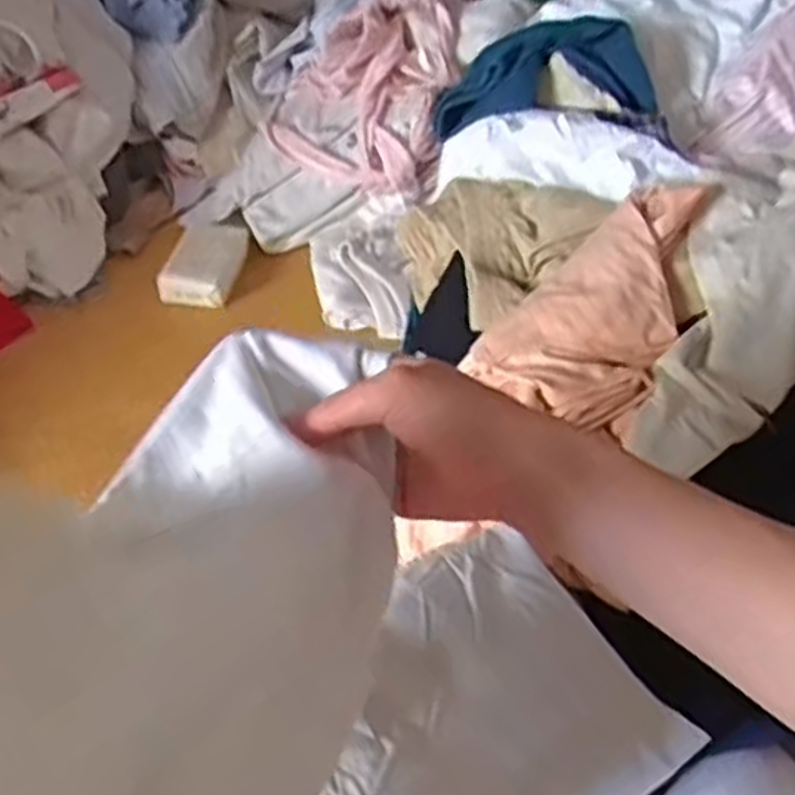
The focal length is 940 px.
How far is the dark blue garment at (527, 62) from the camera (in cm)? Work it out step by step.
Opposite edges: (435, 106), (652, 82)
True size ≈ 19.1 cm
Apparent size = √((652 - 435)² + (106 - 82)²) = 218 px
Distance from the camera = focal length · true size / apparent size = 940 · 19.1 / 218 = 82.4 cm
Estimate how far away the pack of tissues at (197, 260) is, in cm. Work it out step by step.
Opposite edges: (162, 267), (244, 266)
True size ≈ 8.0 cm
Apparent size = √((244 - 162)² + (267 - 266)²) = 82 px
Distance from the camera = focal length · true size / apparent size = 940 · 8.0 / 82 = 91.7 cm
